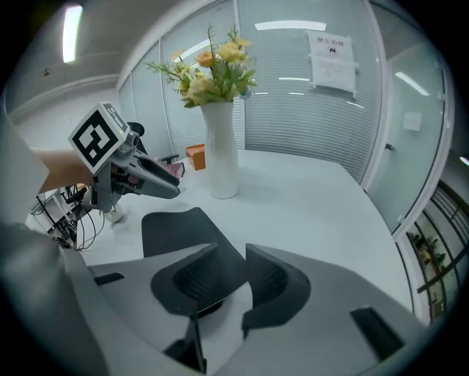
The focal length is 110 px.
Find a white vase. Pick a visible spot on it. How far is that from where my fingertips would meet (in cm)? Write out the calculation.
Where the fingertips would meet: at (225, 241), depth: about 10.7 cm
White vase: at (222, 166), depth: about 26.0 cm
Ahead = object depth - fingertip depth = 26.0 - 10.7 = 15.3 cm
Right of the fingertips: about -1.6 cm
Down from the fingertips: about -10.9 cm
Total distance = sqrt(ahead^2 + right^2 + down^2) = sqrt(15.3^2 + (-1.6)^2 + (-10.9)^2) = 18.9 cm
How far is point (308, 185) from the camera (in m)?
0.343
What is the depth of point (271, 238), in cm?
19.6
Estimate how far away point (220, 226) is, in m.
0.229
